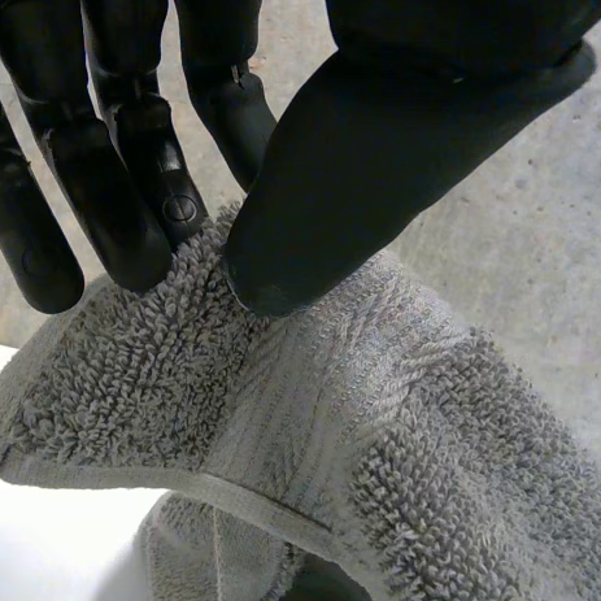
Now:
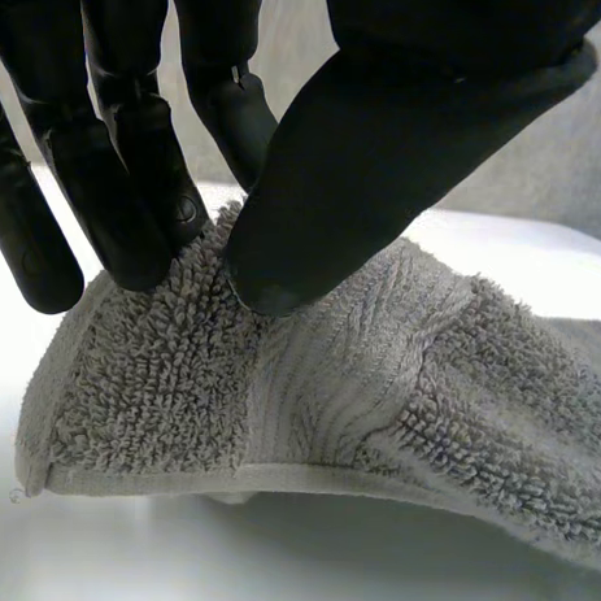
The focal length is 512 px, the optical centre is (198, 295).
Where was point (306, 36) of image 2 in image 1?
[451, 272]
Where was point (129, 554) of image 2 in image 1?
out of view
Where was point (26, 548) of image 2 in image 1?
out of view
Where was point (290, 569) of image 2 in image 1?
out of view
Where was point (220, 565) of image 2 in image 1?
out of view
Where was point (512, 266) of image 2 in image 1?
out of view
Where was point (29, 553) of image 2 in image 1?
out of view
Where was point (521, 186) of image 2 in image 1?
out of view
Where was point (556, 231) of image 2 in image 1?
out of view
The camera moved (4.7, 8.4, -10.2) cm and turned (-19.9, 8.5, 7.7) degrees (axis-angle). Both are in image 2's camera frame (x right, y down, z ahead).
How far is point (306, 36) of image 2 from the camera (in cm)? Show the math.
Match in image 1: (451, 272)
Lens distortion: small
Corrected for the turn = (451, 272) rotated by (19.9, -8.5, -7.7) degrees = (362, 60)
Shift in x = 362 - 306 = 56 px
Pixels from centre = 362 - 198 = 164 px
Depth = (focal length · move right - pixels from centre · move ahead) / shift = (512 · 4.7 - 164 · (-10.2)) / 56 = (2406.4 - (-1672.8)) / 56 = 4079.2 / 56 = 72.8 cm
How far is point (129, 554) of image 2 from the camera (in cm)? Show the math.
Match in image 1: out of view, so can't triangulate
Estimated depth ≈ 21.4 cm
